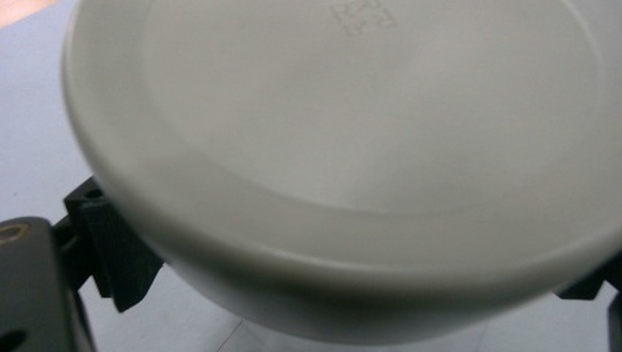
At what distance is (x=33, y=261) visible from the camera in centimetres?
6.2

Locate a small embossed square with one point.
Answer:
(364, 15)

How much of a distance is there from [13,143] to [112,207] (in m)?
0.191

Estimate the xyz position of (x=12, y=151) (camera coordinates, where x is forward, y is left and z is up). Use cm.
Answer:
(19.5, 18.4, 1.5)

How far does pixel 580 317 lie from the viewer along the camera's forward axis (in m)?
0.151

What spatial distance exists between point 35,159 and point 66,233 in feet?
0.532

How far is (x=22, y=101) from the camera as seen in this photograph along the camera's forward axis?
0.216 m

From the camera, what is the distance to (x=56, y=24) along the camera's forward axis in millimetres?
260

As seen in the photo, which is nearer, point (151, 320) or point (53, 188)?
point (151, 320)

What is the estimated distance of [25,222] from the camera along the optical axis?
74mm

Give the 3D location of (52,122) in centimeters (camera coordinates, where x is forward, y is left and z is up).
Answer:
(20.7, 17.0, 3.5)

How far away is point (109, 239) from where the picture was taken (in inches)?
2.86

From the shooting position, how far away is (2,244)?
6.7 centimetres

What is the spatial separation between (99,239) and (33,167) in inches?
6.58

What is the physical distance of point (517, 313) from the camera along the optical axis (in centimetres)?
15.1

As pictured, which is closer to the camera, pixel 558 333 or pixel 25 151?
pixel 558 333
